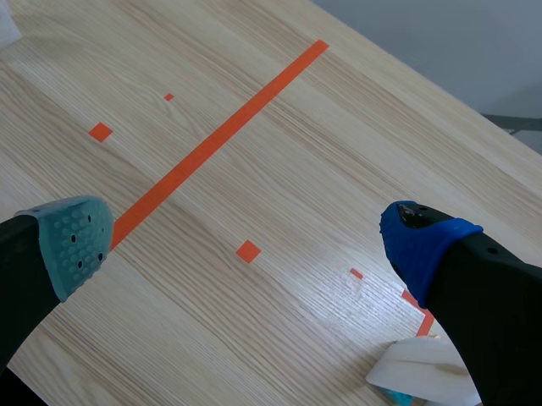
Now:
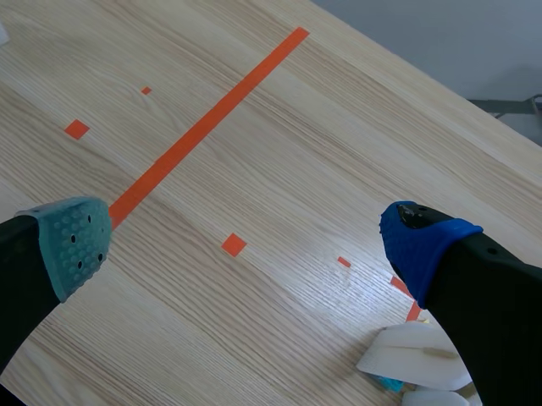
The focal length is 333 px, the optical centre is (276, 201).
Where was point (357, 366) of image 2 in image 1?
[366, 379]
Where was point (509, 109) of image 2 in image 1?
[525, 126]
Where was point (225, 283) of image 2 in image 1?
[238, 289]
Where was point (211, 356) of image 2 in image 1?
[222, 361]
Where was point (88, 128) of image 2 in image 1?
[111, 131]
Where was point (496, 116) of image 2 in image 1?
[511, 132]
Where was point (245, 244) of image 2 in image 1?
[259, 251]
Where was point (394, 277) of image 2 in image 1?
[405, 290]
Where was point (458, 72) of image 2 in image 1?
[474, 87]
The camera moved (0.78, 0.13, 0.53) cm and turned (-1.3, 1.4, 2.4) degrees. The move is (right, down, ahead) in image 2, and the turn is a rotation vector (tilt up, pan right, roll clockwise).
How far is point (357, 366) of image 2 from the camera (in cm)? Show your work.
In image 1: (366, 379)
Lens distortion: small
Without the rotation = (366, 379) rotated by (1.3, -1.4, -2.4) degrees = (363, 365)
Parallax in x = 363 - 357 = 6 px, too small to triangulate
Estimated depth ≈ 32.4 cm
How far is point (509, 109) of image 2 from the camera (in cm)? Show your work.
In image 1: (525, 126)
Lens distortion: small
Without the rotation = (525, 126) rotated by (1.3, -1.4, -2.4) degrees = (510, 109)
Parallax in x = 510 - 509 = 1 px, too small to triangulate
Estimated depth ≈ 155.9 cm
